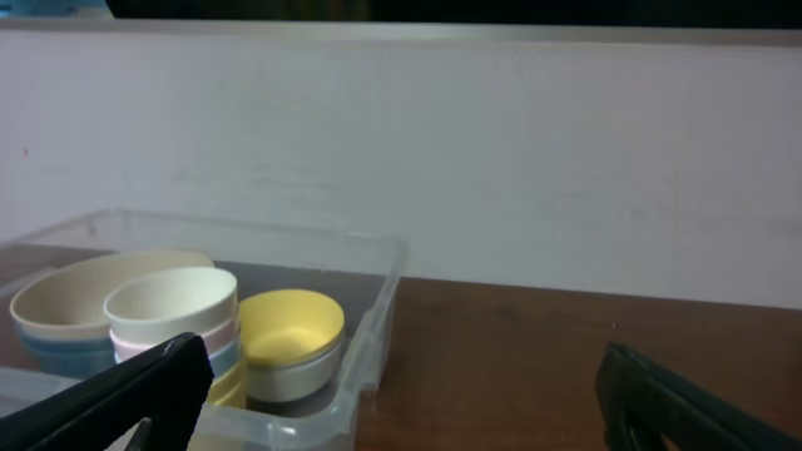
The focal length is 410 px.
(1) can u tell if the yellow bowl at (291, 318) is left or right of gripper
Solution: left
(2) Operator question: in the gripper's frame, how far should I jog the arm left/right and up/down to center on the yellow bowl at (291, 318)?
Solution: 11.8 centimetres left, then 20.9 centimetres down
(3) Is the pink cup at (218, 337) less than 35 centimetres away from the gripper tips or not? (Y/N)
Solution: Y
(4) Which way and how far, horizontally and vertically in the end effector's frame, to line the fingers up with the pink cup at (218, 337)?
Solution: 10.9 centimetres left, then 9.4 centimetres down
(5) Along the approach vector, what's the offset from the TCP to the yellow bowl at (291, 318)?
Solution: 29.0 centimetres
